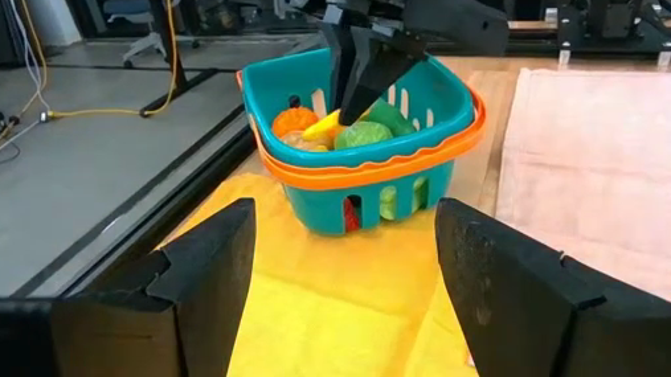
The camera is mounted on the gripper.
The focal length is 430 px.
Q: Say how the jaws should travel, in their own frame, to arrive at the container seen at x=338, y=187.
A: right by 0.3 in / down by 2.6 in / forward by 6.1 in
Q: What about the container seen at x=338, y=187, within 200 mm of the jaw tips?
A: yes
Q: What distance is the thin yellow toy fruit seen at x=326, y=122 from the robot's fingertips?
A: roughly 10.5 in
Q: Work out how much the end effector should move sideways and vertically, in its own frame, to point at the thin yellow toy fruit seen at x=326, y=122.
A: right by 0.1 in / down by 2.2 in
